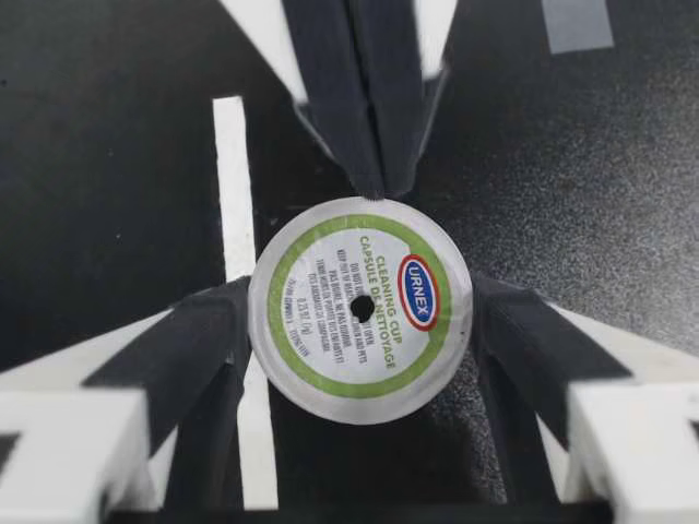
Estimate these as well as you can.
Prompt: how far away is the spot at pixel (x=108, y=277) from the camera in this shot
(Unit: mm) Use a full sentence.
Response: Seen from the camera, the spot at pixel (x=108, y=277) lies at a depth of 195 millimetres.

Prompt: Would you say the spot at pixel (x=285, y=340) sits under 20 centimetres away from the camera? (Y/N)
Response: Y

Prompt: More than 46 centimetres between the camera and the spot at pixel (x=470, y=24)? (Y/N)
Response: N

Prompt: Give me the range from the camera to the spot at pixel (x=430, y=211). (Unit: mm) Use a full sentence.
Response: The camera is separated from the spot at pixel (x=430, y=211) by 195 millimetres.

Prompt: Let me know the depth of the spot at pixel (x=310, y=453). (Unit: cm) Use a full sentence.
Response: The spot at pixel (x=310, y=453) sits 18.5 centimetres from the camera.

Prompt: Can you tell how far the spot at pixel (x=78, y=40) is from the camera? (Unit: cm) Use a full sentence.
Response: Looking through the camera, the spot at pixel (x=78, y=40) is about 20.6 centimetres away.

